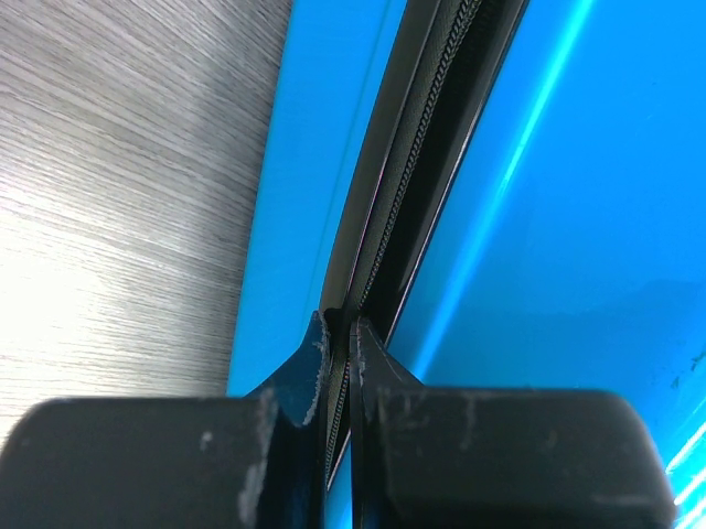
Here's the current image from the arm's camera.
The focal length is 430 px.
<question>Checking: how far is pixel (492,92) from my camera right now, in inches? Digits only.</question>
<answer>4.4</answer>
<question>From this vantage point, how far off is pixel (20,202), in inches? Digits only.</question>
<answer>6.6</answer>
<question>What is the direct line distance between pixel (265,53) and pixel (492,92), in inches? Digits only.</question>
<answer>5.1</answer>
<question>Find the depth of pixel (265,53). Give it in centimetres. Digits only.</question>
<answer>20.1</answer>
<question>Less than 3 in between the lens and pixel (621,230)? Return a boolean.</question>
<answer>false</answer>
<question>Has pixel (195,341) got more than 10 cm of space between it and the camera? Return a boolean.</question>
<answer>true</answer>
